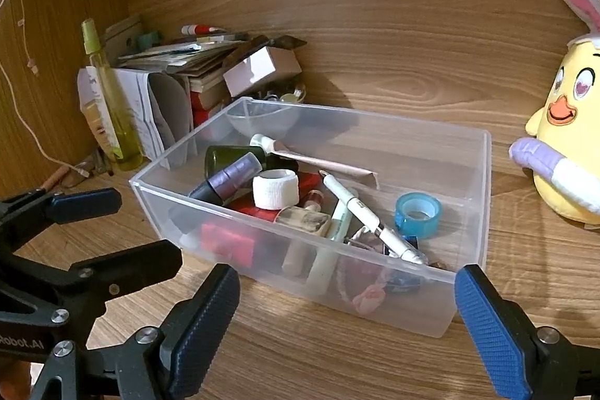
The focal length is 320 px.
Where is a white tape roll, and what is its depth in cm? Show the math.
Location: (276, 191)
Endpoints: (252, 189), (298, 189)
Size in pixels = 298 - 252 = 46 px
Actual size ≈ 3.9 cm
Distance from the camera = focal length · actual size / size in pixels = 320 · 3.9 / 46 = 27.1 cm
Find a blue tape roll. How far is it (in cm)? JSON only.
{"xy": [417, 214], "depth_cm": 27.3}
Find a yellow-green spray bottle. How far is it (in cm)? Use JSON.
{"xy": [111, 101], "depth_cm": 32.7}
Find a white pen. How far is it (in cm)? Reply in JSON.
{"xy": [362, 216], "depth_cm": 25.1}
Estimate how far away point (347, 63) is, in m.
0.386
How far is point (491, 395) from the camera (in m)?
0.152
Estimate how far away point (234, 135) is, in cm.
32.7
